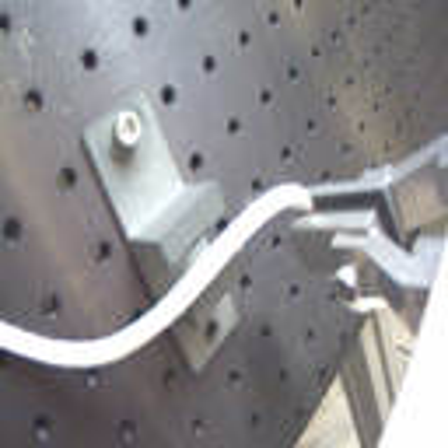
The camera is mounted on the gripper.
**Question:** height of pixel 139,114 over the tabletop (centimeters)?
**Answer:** about 0.0 cm

